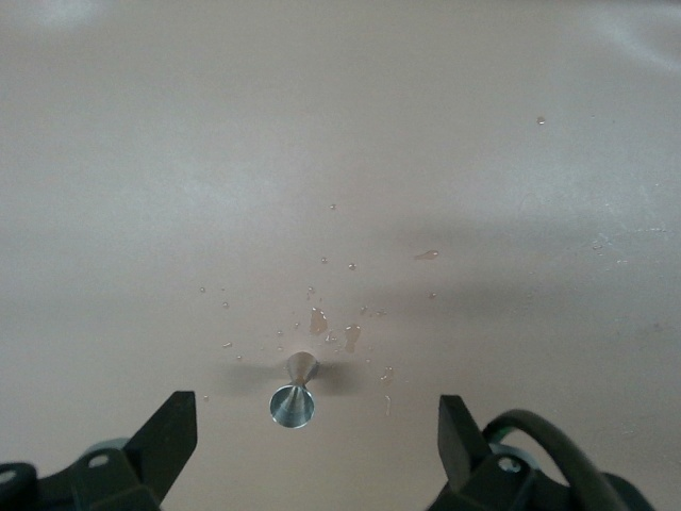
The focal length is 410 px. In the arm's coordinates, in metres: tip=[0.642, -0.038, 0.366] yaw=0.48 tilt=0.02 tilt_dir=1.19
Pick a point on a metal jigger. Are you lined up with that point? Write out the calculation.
Metal jigger: pixel (292, 405)
Going straight down, the gripper lands at: (333, 285)
Error right in the image ≈ -0.048 m
Error up in the image ≈ -0.120 m
Image right, in the arm's axes = (cos(yaw), sin(yaw)) = (cos(0.48), sin(0.48)) = (0.887, 0.462)
Image up, in the arm's axes = (-sin(yaw), cos(yaw)) = (-0.462, 0.887)
Move = error right × image right + error up × image up = -0.048 × (0.887, 0.462) + (-0.120) × (-0.462, 0.887) = (0.013, -0.129) m
New position = tip + move = (0.642, -0.038) + (0.013, -0.129) = (0.655, -0.167) m
Distance to move = √(0.013² + (-0.129)²) = 0.130 m
Lined up (within 0.02 m)? 0.130 ≥ 0.02, so no
